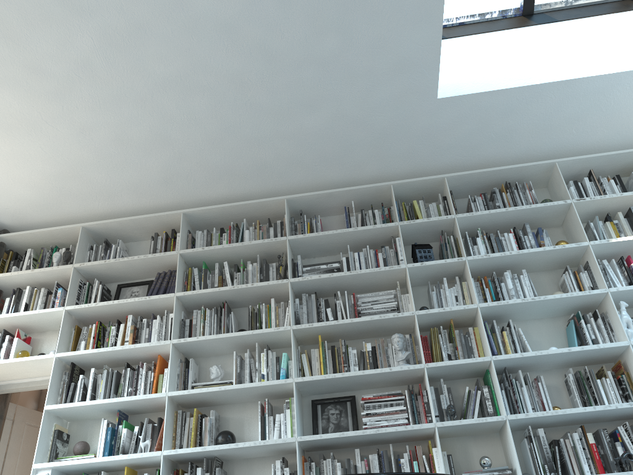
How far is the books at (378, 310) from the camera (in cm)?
393.0
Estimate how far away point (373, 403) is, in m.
3.57
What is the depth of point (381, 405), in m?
3.55
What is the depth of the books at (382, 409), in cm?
354.7
